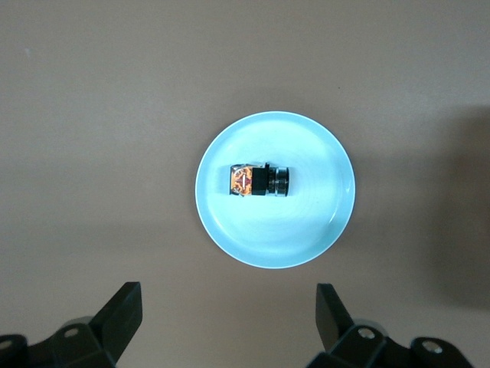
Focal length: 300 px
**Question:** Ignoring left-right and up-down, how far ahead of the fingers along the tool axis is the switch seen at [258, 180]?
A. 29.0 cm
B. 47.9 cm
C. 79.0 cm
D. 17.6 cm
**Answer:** D.

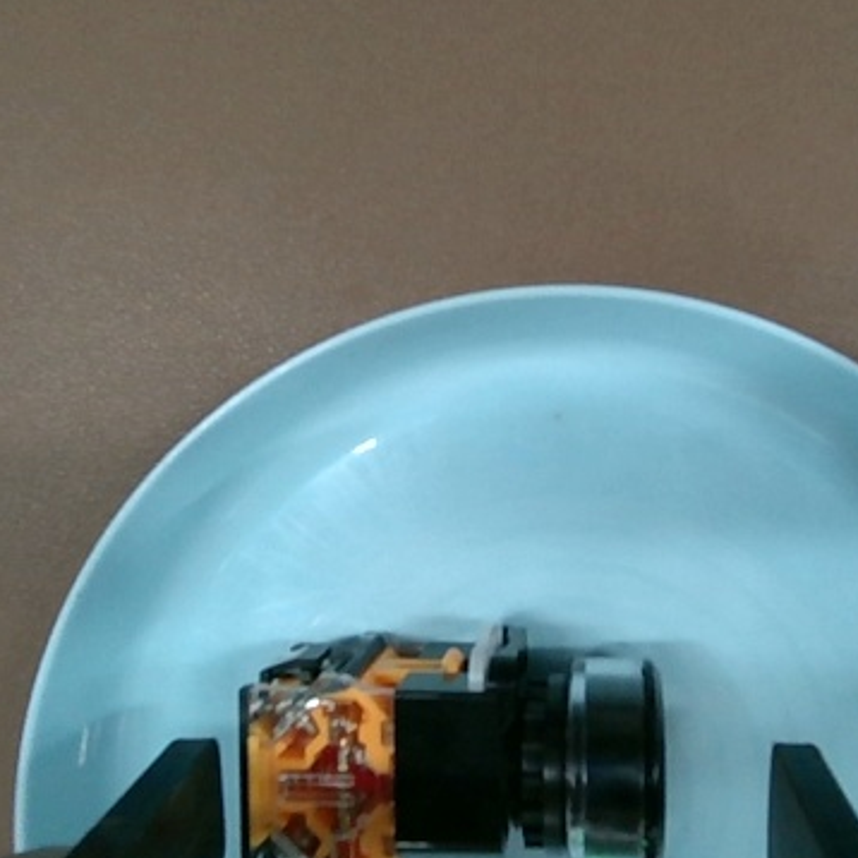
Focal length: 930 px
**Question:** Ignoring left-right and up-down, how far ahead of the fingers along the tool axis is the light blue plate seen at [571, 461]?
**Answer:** 0.8 cm

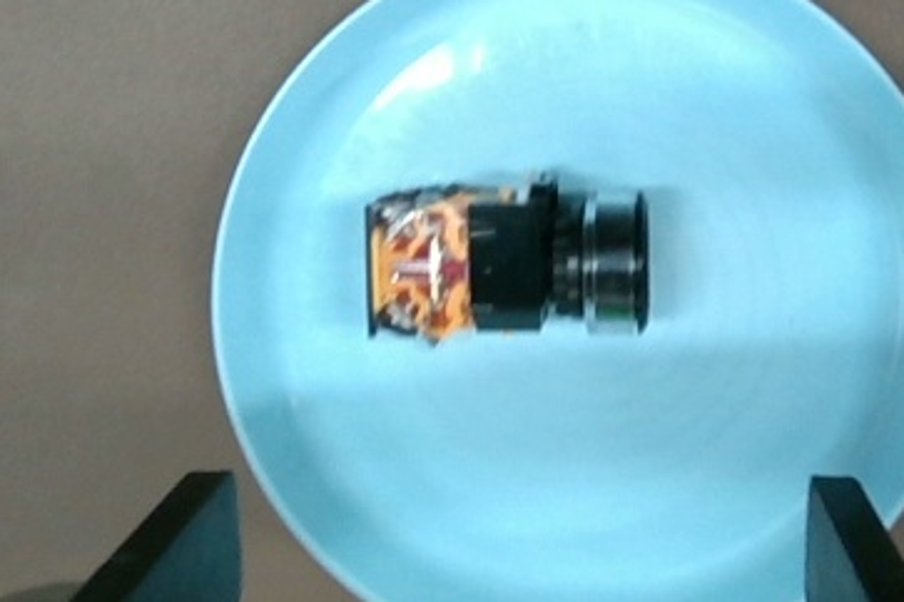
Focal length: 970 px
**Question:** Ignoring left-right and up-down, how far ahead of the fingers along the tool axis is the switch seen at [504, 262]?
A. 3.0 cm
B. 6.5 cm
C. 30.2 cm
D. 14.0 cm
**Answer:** B.

